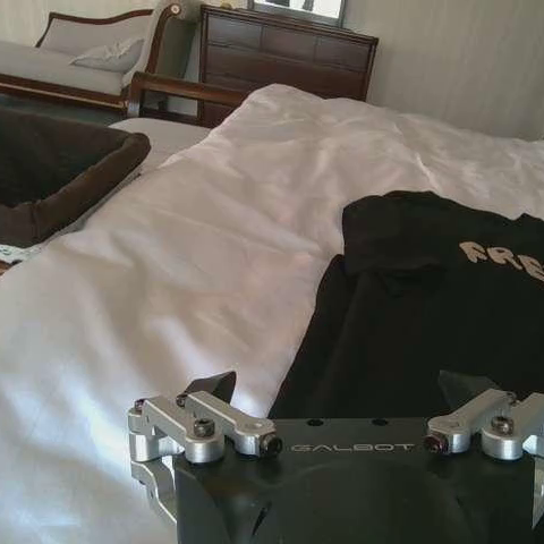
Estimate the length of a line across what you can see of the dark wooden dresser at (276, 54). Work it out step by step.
Real span ≈ 109.3 cm
Edges: (201, 44), (370, 68)
Apparent span = √((370 − 201)² + (68 − 44)²) = 171 px
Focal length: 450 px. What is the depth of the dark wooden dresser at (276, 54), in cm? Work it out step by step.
Depth = focal length × real span ÷ apparent span = 450 × 109.3 ÷ 171 = 287.6 cm
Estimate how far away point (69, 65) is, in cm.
264.7
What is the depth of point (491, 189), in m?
0.836
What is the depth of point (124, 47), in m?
2.669
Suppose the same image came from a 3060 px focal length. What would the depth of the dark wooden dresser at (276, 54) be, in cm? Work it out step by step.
Depth = focal length × real span ÷ apparent span = 3060 × 109.3 ÷ 171 = 1955.9 cm
